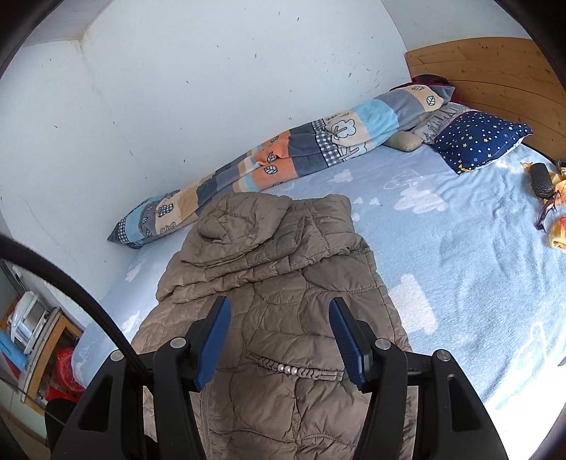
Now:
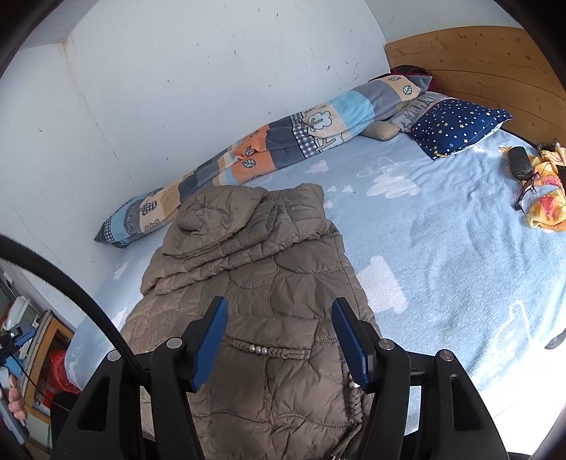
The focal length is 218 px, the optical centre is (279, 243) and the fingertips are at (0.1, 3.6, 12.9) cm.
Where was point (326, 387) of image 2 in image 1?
[359, 410]
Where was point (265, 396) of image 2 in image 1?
[293, 417]
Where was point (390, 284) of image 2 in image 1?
[421, 304]
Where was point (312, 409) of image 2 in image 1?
[343, 431]
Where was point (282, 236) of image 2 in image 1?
[311, 250]
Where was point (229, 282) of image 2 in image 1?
[254, 295]
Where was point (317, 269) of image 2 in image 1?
[350, 287]
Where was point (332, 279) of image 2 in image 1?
[366, 299]
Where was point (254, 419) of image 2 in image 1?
[280, 439]
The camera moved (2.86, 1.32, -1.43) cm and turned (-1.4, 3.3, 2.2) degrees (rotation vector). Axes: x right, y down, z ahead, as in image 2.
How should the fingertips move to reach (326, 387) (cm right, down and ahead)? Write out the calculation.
In image 1: (359, 410)
Lens distortion: too large to triangulate
Depth by eye ≈ 18.1 cm
Right of the camera ≈ 4.8 cm
Down from the camera ≈ 14.6 cm
Offset = (right, down, depth) − fingertips = (4.8, 14.6, 18.1) − (0.1, 3.6, 12.9) = (4.7, 11.0, 5.2) cm
Is that point where the fingertips would close? no
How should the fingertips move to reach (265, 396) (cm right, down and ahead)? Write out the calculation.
In image 1: (293, 417)
Lens distortion: too large to triangulate
Depth by eye ≈ 20.4 cm
Right of the camera ≈ -1.6 cm
Down from the camera ≈ 17.6 cm
Offset = (right, down, depth) − fingertips = (-1.6, 17.6, 20.4) − (0.1, 3.6, 12.9) = (-1.7, 14.0, 7.5) cm
Is that point where the fingertips would close? no
